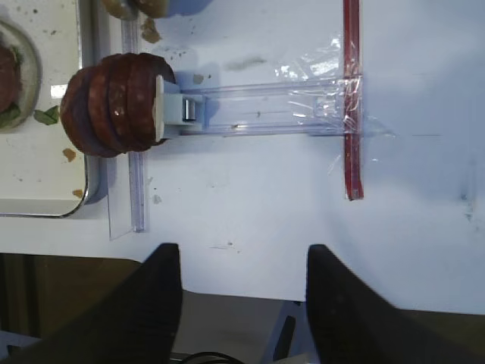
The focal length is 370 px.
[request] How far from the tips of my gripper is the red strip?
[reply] Roughly 16.0 cm
